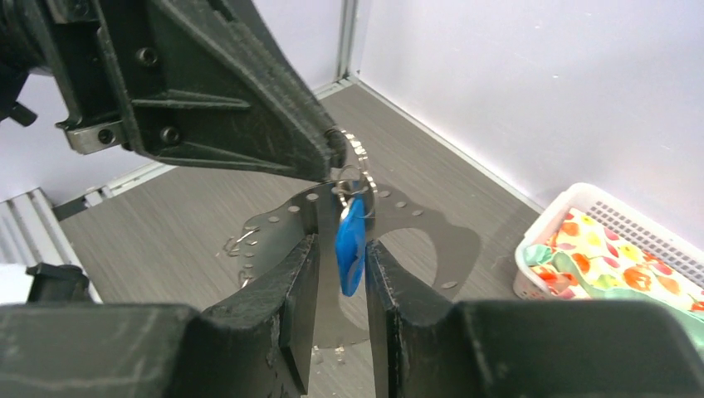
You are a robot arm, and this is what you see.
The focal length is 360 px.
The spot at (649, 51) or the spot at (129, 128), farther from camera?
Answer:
The spot at (649, 51)
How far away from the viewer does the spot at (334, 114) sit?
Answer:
851 mm
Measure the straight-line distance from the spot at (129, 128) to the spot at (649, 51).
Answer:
664 mm
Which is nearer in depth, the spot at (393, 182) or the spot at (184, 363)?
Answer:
The spot at (184, 363)
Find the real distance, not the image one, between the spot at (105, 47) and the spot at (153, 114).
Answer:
27 mm
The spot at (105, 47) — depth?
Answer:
126 mm
